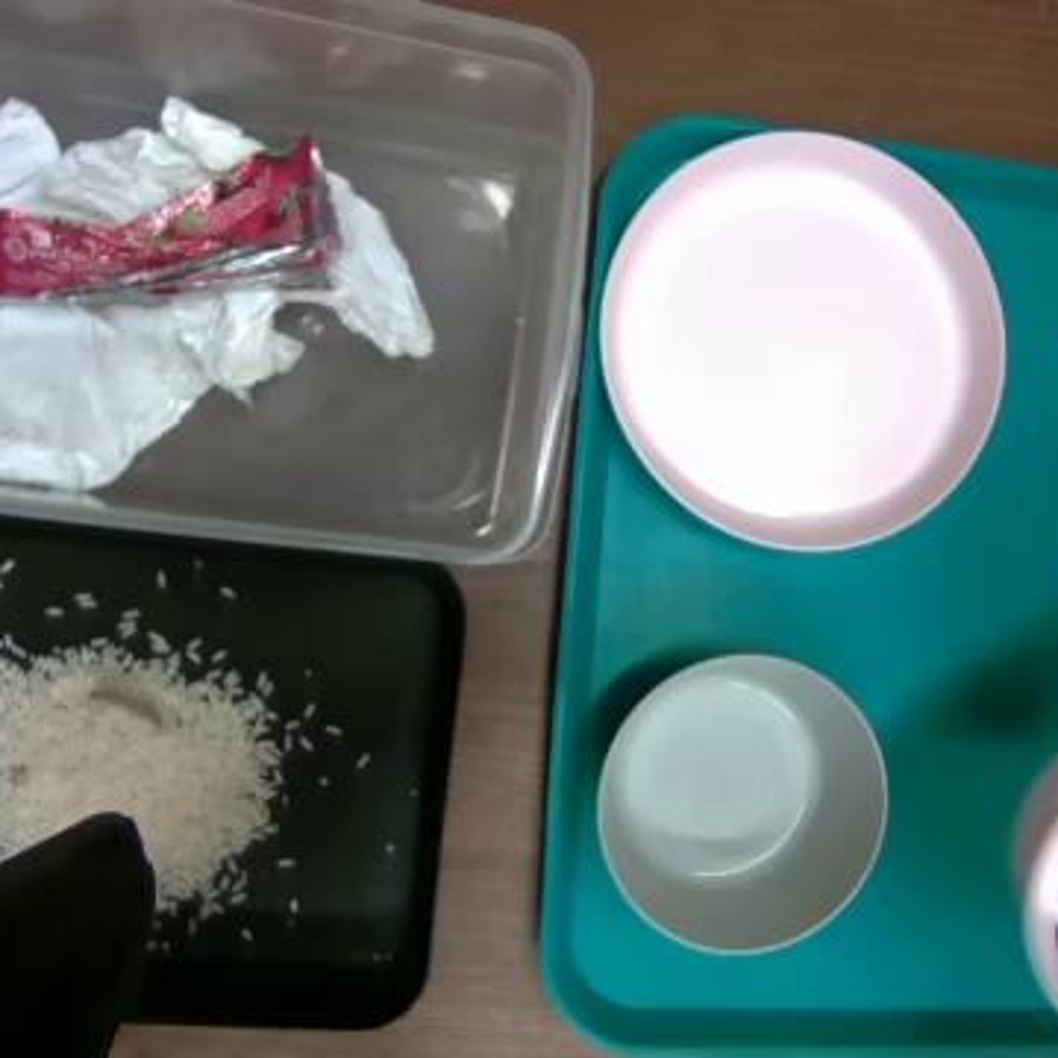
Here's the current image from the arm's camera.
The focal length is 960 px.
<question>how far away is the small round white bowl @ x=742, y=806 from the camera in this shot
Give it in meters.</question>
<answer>Approx. 0.431 meters</answer>
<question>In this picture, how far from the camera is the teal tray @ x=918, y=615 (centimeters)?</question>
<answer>Approx. 44.9 centimeters</answer>
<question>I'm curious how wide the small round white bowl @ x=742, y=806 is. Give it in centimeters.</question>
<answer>Approx. 12.3 centimeters</answer>
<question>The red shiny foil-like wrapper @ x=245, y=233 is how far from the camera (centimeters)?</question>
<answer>Approx. 36.3 centimeters</answer>
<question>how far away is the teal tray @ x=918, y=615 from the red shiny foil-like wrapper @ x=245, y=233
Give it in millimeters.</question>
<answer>Approx. 334 millimeters</answer>
